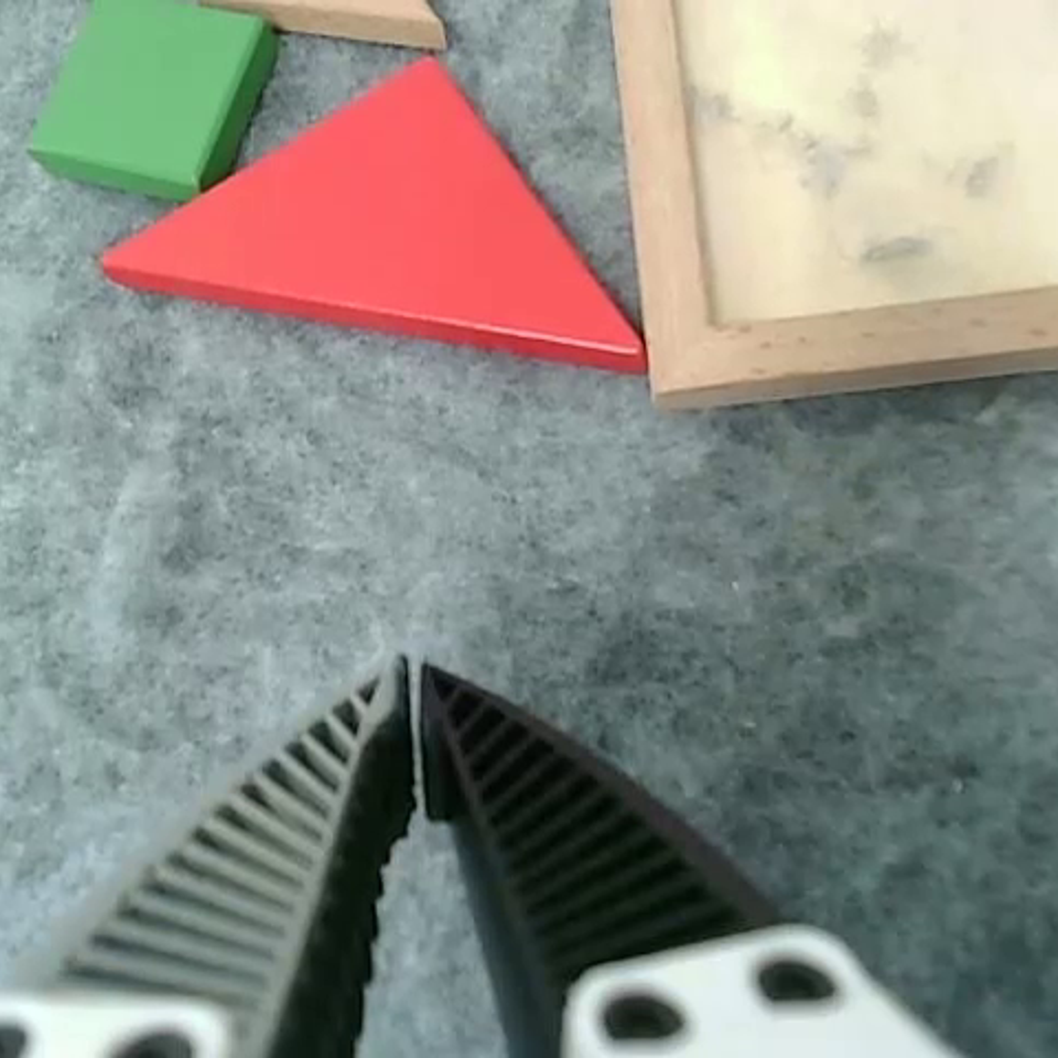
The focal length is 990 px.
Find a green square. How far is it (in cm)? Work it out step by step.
Pixel: (148, 109)
Edge pixels: (66, 58), (243, 131)
Size in pixels = √((243 - 66)² + (131 - 58)²) = 191 px
True size ≈ 3.4 cm
Distance from the camera = focal length × true size / size in pixels = 990 × 3.4 / 191 = 17.6 cm
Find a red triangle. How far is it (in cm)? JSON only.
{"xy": [393, 219], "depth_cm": 16.3}
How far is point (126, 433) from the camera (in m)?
0.164
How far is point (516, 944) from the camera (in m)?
0.083
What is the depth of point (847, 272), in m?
0.151
